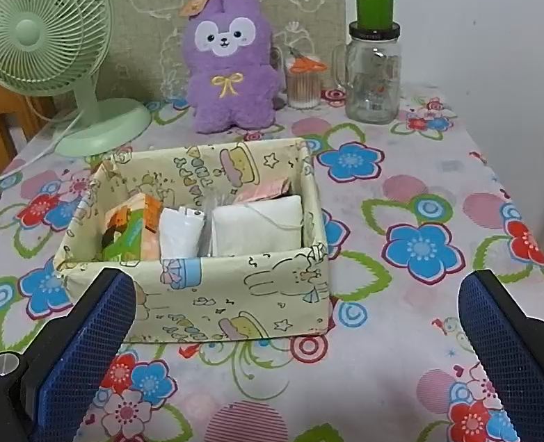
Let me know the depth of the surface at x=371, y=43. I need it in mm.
525 mm.
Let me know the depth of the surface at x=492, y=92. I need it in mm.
692 mm.
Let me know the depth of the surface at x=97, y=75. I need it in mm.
647 mm.
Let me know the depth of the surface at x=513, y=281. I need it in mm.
349 mm.
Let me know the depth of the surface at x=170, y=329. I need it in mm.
318 mm.
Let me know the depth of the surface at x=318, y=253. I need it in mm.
275 mm.
